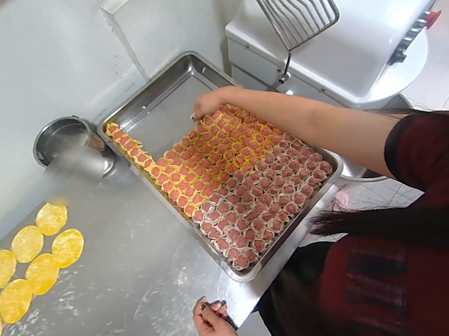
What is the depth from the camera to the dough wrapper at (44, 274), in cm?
52.2
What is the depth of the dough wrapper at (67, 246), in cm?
53.8
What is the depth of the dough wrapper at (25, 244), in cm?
55.1
